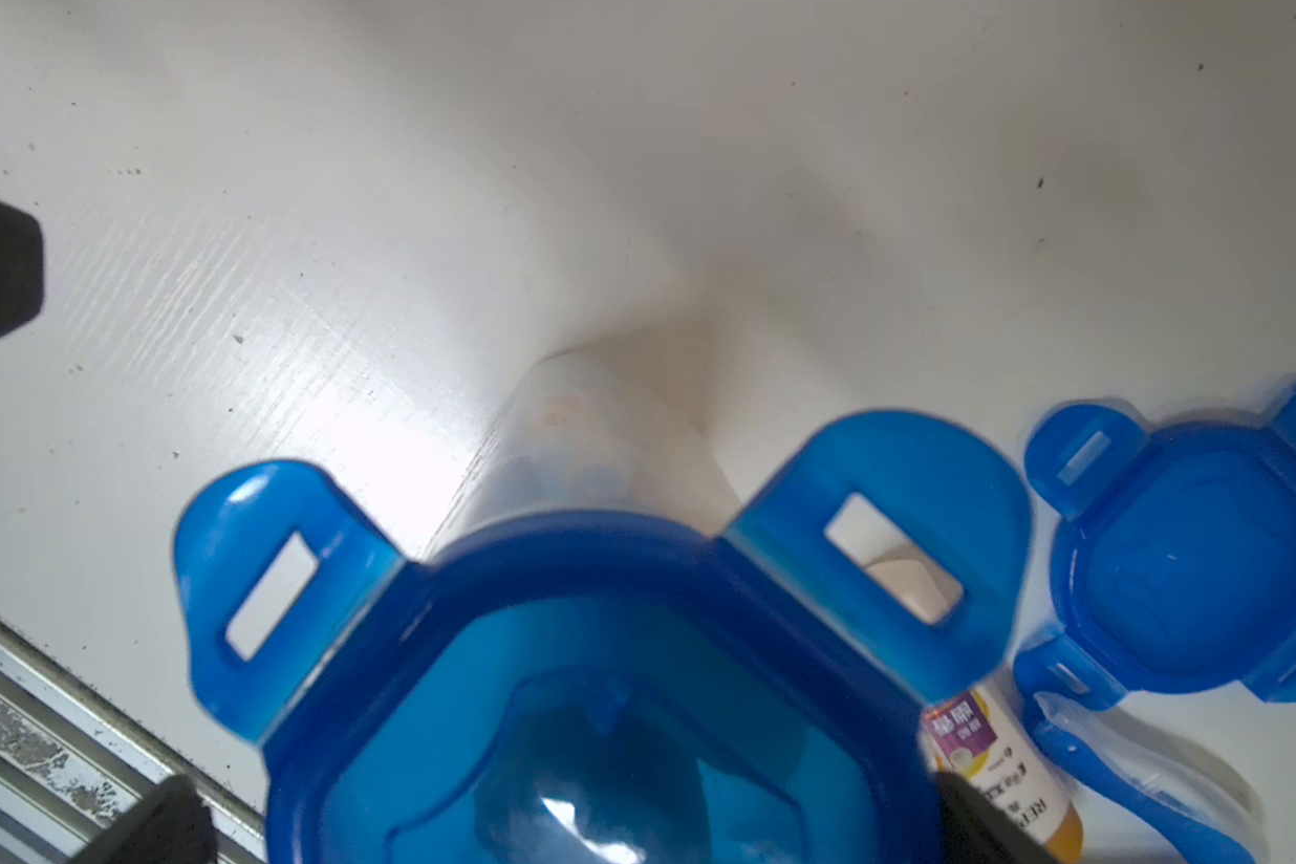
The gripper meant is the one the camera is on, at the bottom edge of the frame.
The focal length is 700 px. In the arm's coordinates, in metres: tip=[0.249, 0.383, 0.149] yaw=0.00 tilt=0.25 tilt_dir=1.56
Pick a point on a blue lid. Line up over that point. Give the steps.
Blue lid: at (1193, 558)
Going straight down, the gripper lands at: (553, 483)
Gap right in the picture ≈ 0.209 m
Gap up in the picture ≈ -0.022 m
Picture right, in the arm's axes = (cos(yaw), sin(yaw)) = (cos(0.00), sin(0.00)) = (1.000, 0.000)
Picture up, in the arm's axes = (-sin(yaw), cos(yaw)) = (0.000, 1.000)
Move = gap right × picture right + gap up × picture up = 0.209 × (1.000, 0.000) + (-0.022) × (0.000, 1.000) = (0.209, -0.022) m
New position = tip + move = (0.249, 0.383) + (0.209, -0.022) = (0.458, 0.361) m
Length of the move = √(0.209² + (-0.022)²) = 0.210 m
Lined up before moving (within 0.02 m)? 0.210 ≥ 0.02, so no
